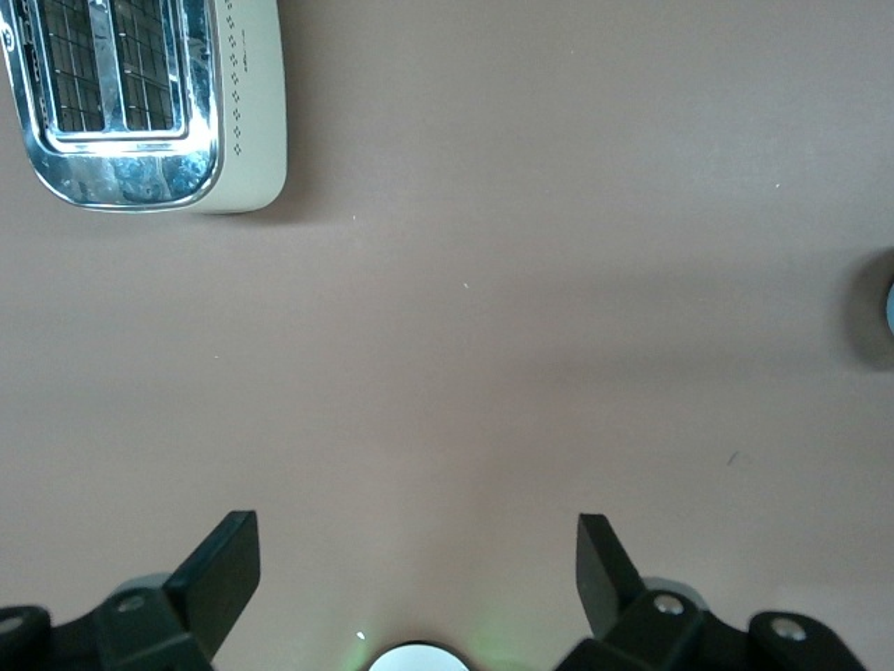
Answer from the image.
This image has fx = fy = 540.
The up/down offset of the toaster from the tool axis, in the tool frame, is 22.9 cm up.
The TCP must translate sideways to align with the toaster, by 23.0 cm to the left.
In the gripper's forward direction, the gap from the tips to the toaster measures 28.3 cm.
